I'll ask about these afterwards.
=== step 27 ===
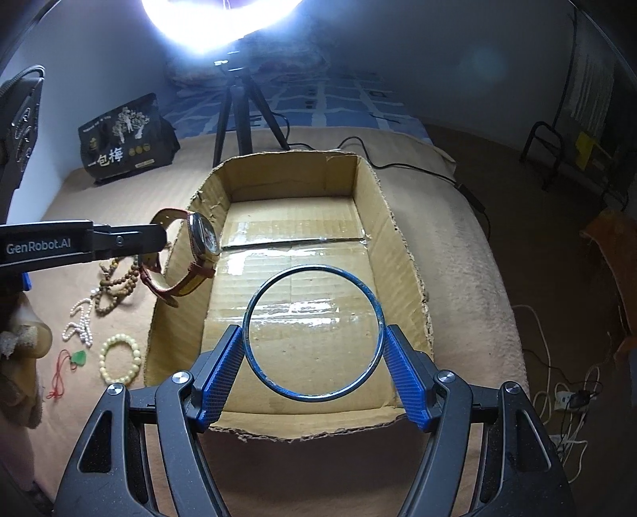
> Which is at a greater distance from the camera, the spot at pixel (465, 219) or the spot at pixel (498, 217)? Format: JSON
{"estimate": "spot at pixel (498, 217)"}
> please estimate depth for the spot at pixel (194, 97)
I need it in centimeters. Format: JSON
{"estimate_cm": 77.1}
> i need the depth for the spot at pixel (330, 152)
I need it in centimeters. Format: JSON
{"estimate_cm": 25.5}
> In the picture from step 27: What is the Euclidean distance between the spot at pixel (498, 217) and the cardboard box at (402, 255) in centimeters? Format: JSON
{"estimate_cm": 94.6}
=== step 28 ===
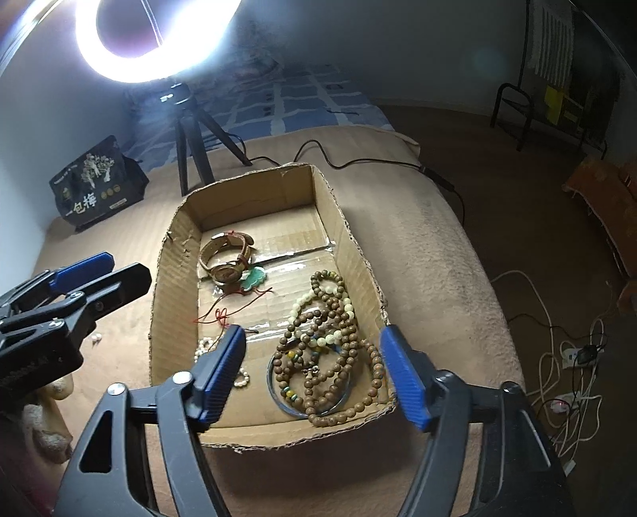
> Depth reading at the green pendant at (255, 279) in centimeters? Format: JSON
{"estimate_cm": 24.9}
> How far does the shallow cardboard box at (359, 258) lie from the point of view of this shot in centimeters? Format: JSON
{"estimate_cm": 18.9}
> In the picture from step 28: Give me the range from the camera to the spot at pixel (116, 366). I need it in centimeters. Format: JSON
{"estimate_cm": 20.4}
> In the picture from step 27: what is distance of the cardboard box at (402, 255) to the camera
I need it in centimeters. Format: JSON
{"estimate_cm": 17.4}
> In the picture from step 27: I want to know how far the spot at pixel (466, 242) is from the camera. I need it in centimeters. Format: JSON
{"estimate_cm": 26.1}
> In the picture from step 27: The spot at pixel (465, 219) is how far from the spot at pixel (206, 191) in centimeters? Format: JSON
{"estimate_cm": 32.9}
